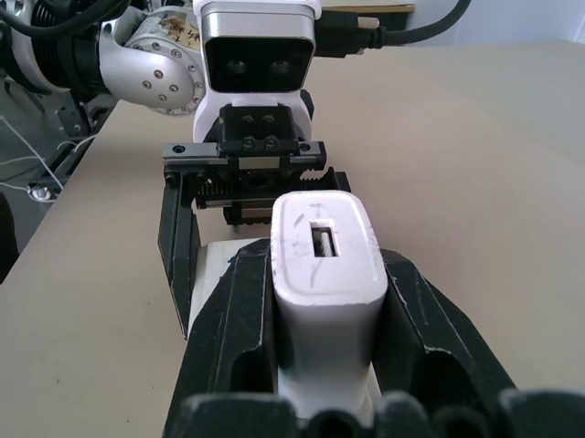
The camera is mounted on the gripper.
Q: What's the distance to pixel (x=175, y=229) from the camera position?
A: ~15 cm
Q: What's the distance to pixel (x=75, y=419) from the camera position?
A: ~13 cm
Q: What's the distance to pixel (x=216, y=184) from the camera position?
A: ~17 cm
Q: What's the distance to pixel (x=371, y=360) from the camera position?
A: ~8 cm
